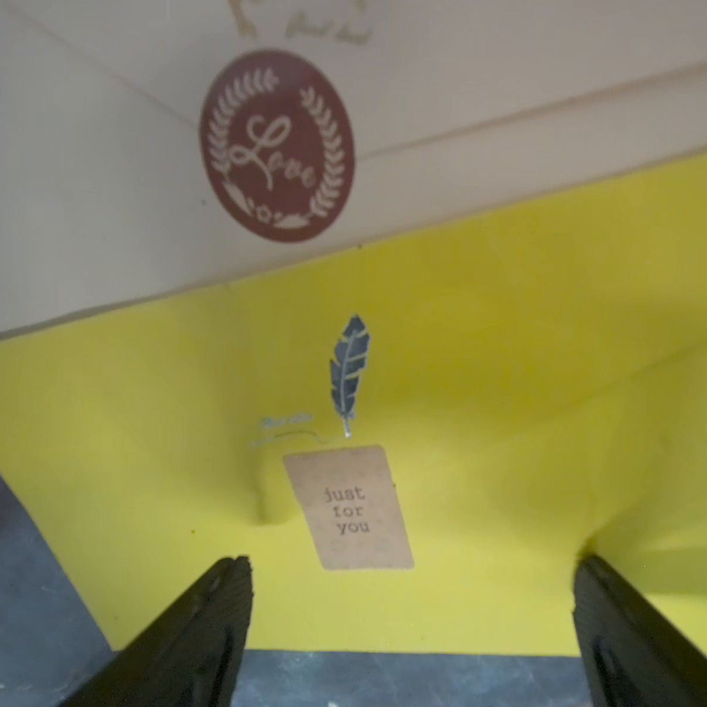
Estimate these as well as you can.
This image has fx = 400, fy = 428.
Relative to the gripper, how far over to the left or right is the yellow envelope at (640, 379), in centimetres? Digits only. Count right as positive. 4.4
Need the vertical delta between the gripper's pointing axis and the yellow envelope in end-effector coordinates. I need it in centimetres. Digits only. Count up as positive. 4.9
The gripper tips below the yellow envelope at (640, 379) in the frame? yes
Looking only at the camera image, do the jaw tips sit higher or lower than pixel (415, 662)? higher
